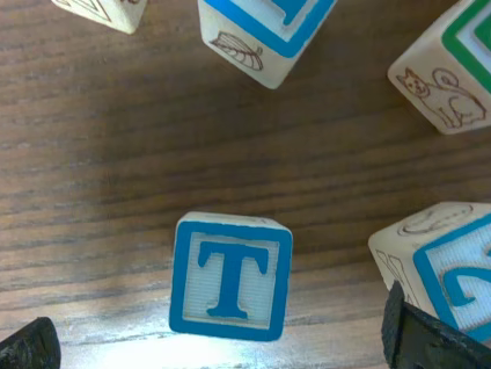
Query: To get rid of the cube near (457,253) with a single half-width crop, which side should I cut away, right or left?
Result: right
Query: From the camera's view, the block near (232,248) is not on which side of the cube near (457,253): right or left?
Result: right
